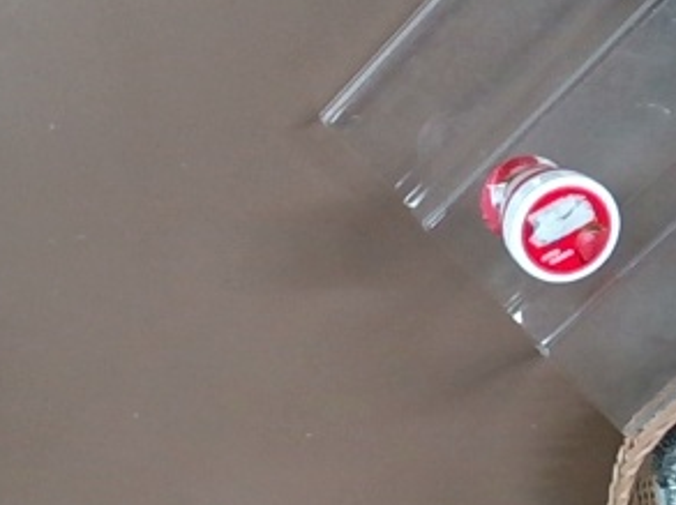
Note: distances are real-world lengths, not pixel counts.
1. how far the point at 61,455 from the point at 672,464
42.0 centimetres
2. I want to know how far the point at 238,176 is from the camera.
60.9 centimetres
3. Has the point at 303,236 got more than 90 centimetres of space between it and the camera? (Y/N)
N
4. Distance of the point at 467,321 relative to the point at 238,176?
18.7 centimetres
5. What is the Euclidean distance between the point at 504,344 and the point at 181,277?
23.0 centimetres
